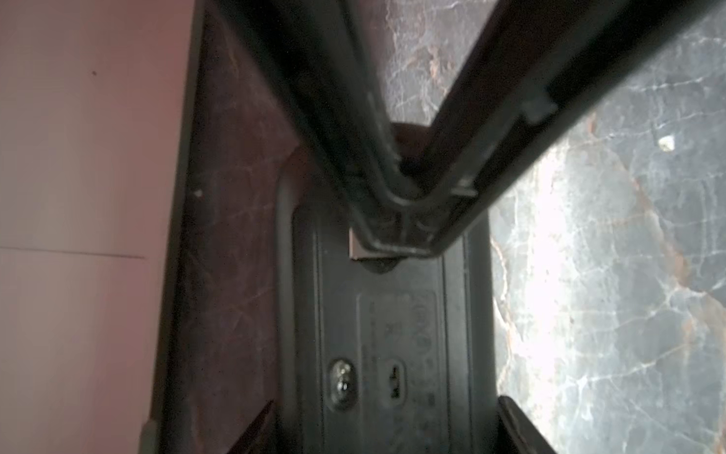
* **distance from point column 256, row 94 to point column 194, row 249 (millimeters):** 50
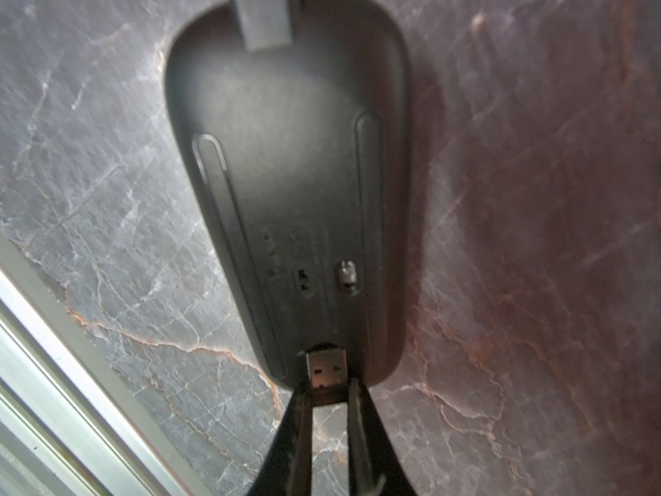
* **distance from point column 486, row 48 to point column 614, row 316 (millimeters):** 103
